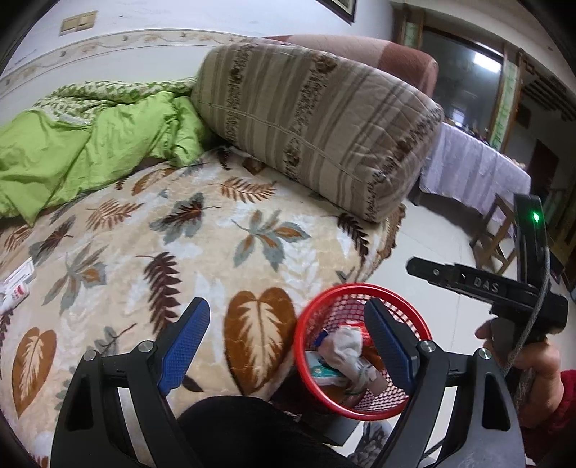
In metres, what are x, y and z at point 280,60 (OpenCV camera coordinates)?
(-0.018, -0.455, 0.426)

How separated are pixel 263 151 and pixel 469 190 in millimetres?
1650

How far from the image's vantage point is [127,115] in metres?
0.497

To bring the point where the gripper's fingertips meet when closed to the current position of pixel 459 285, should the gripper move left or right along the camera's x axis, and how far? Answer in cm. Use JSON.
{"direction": "right", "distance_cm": 13.2}

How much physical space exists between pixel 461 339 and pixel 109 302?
1.187 m

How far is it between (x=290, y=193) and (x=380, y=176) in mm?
236

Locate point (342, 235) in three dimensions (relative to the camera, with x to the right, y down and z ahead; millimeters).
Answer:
(110, -8, 436)

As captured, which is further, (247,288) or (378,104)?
(378,104)

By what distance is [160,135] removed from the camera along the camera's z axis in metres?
0.598

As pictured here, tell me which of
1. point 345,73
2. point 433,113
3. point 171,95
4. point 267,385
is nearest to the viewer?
point 267,385

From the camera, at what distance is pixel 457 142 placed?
1.173m

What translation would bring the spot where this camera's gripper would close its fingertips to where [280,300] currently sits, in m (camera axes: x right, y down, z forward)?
(-0.009, 0.050, 0.173)

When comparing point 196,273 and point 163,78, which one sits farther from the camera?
point 163,78

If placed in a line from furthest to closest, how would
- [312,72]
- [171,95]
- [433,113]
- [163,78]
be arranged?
[163,78], [171,95], [312,72], [433,113]

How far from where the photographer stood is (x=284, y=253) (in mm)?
370

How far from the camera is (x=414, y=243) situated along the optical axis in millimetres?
1221

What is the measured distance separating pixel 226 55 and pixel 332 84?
14.76 inches

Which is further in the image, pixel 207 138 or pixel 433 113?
pixel 207 138

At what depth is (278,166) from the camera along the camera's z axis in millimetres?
606

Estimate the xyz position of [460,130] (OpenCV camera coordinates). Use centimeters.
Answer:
(132.3, -83.9, 114.9)

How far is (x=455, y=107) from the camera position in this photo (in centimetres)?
220.4

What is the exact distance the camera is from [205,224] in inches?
15.94

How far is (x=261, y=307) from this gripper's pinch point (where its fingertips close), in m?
0.169

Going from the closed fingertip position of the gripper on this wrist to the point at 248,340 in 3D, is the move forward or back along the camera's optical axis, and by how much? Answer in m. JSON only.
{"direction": "forward", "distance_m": 0.121}

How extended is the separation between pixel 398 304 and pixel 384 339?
0.876 ft

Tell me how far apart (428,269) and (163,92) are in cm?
90.9

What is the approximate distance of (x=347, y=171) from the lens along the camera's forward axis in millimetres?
429
